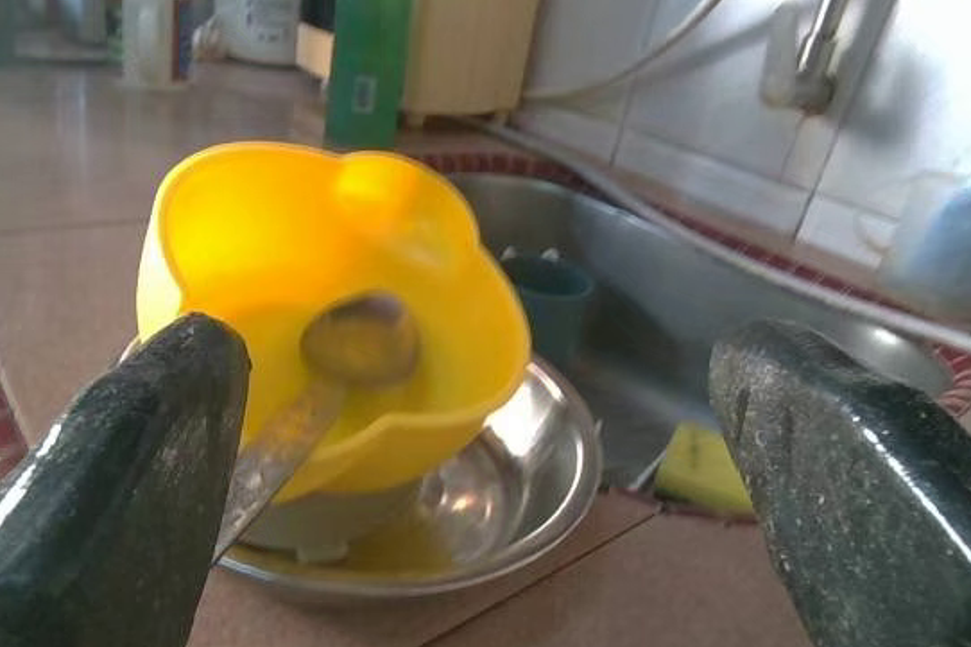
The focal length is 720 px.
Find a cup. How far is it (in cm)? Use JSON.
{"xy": [147, 11], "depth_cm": 63.6}
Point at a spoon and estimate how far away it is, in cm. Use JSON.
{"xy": [359, 346], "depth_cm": 21.8}
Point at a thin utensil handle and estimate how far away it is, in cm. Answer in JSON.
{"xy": [287, 439], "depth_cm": 15.5}
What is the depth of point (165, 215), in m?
0.181
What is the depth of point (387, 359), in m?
0.219
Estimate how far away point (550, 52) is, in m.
0.746
